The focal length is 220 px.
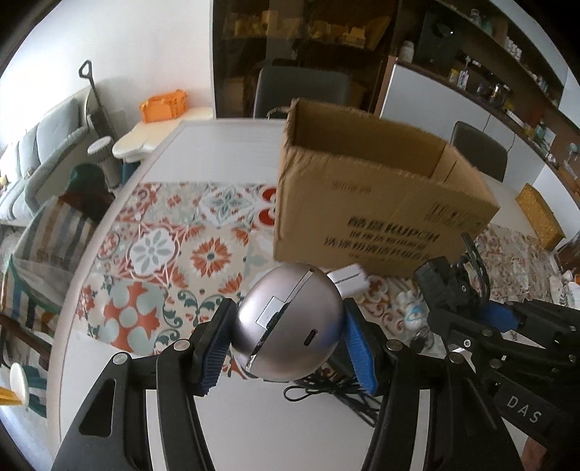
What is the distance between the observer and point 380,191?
16.3 cm

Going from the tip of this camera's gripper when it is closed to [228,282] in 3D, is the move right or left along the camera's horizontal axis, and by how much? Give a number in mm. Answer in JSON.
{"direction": "left", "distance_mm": 69}

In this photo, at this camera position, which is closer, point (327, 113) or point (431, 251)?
point (431, 251)

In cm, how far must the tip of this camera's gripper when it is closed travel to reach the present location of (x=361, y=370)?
6.3

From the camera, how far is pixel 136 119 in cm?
123.5

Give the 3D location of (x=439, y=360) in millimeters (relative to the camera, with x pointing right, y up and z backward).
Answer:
(62, -47, -66)

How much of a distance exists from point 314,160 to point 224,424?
0.248m

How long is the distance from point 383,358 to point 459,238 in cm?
19.7

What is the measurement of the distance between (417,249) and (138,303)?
33.0 centimetres

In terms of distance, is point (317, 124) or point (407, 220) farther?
point (317, 124)

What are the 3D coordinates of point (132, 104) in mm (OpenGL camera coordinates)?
(-1185, 1081, -1124)

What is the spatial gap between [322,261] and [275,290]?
0.158m

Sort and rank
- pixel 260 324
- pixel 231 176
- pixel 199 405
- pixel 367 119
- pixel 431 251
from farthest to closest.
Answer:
pixel 231 176 > pixel 367 119 > pixel 431 251 > pixel 199 405 > pixel 260 324

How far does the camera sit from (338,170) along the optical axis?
0.508ft

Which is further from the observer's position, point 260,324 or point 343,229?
point 343,229

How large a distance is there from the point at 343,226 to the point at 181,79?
1585 millimetres

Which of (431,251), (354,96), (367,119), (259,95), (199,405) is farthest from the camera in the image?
(354,96)

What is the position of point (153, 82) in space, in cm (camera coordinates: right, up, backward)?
(-94.1, 114.7, -102.3)

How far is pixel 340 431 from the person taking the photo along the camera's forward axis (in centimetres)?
16.0

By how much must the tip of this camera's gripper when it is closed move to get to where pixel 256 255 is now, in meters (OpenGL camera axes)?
(-0.039, 0.023, -0.147)

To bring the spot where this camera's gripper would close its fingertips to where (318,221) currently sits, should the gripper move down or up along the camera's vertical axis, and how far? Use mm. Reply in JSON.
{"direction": "up", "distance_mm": 57}

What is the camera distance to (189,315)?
0.730 ft

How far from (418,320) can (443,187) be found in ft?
0.490

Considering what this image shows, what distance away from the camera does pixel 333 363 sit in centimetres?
18.8

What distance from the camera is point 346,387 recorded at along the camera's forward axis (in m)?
0.171

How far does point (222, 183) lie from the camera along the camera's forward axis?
1.172 ft

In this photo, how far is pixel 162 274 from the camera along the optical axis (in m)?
0.248
